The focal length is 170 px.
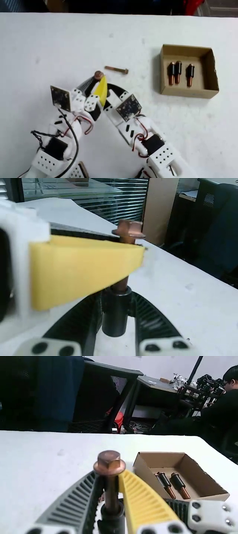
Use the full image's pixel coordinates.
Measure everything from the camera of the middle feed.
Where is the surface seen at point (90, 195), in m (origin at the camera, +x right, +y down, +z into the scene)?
(-0.159, -0.349, 0.823)

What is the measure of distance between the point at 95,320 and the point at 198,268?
0.418 metres

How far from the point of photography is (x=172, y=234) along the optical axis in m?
1.333

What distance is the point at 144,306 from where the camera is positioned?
0.113m

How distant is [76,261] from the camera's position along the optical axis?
6.1cm

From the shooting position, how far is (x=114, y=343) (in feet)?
0.736

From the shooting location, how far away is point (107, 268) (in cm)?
7.3

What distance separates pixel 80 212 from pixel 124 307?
0.542m

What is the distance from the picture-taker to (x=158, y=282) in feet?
1.142

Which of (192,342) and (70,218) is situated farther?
(70,218)

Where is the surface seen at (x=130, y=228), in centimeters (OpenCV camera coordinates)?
(0.4, -2.3, 9.8)

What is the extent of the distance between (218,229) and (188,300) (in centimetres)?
20.8

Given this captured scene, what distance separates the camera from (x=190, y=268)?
1.366 ft

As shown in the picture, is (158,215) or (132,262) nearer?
(132,262)

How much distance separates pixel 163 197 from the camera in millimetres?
1047

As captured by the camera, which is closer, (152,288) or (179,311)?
(179,311)

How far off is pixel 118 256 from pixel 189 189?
1.452m
